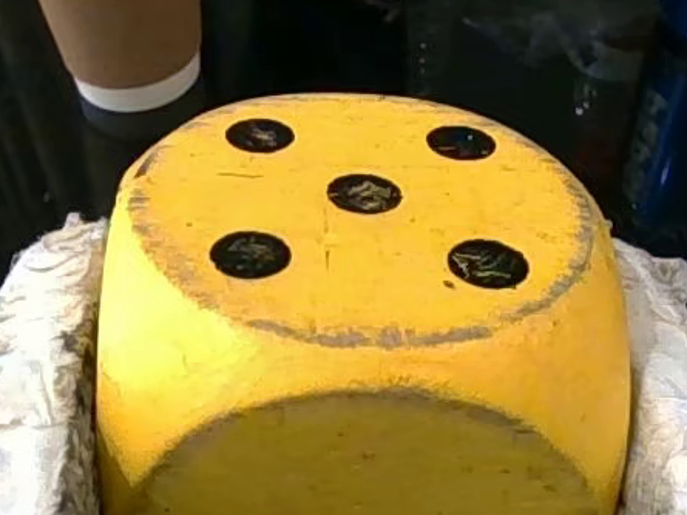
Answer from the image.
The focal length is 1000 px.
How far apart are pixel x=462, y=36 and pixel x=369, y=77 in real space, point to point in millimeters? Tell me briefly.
Just about 50 millimetres.
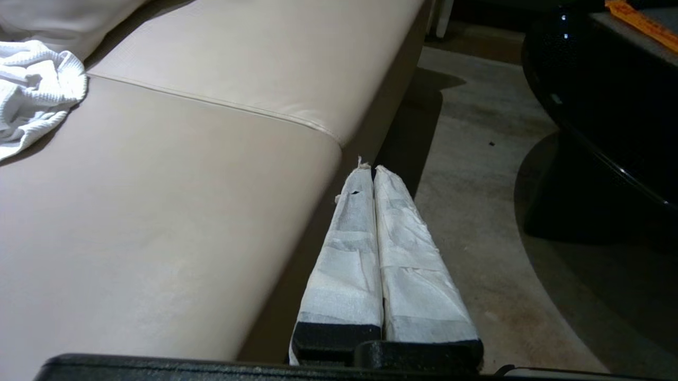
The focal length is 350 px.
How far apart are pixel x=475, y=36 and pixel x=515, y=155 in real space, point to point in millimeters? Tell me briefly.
Just about 861 millimetres.
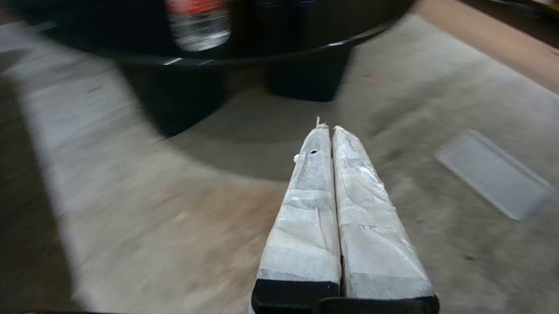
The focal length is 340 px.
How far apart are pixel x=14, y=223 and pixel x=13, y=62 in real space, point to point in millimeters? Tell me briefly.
Just about 727 millimetres.
